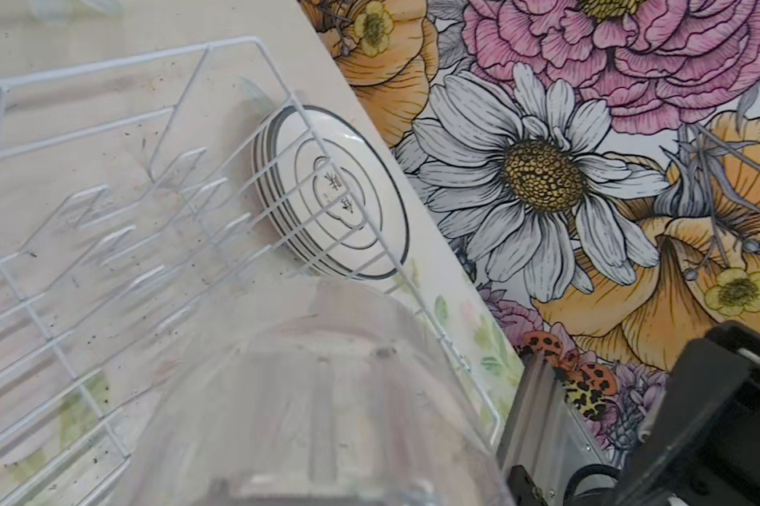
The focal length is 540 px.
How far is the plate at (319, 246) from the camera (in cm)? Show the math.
Actual size ≈ 17.5 cm
Opposite edges: (280, 111), (381, 278)
Size in pixels = √((381 - 280)² + (278 - 111)²) = 195 px
Distance = focal length · actual size / size in pixels = 540 · 17.5 / 195 = 48.5 cm
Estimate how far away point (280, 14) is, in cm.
65.6
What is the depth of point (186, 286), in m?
0.41
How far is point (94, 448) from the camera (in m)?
0.32
